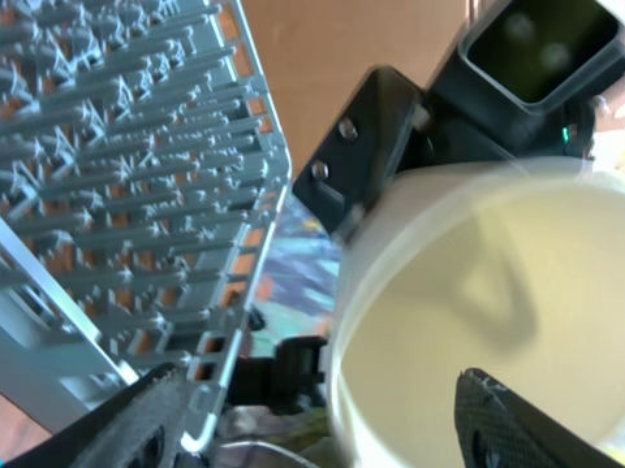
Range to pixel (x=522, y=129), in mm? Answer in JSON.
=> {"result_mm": 168}
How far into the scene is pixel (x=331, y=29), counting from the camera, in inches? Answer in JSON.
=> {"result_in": 31.7}
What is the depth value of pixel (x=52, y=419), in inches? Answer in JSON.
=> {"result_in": 12.8}
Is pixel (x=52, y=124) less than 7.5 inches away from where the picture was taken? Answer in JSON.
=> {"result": false}
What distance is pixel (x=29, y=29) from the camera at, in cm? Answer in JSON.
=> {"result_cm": 26.3}
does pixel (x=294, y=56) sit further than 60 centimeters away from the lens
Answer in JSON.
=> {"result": true}
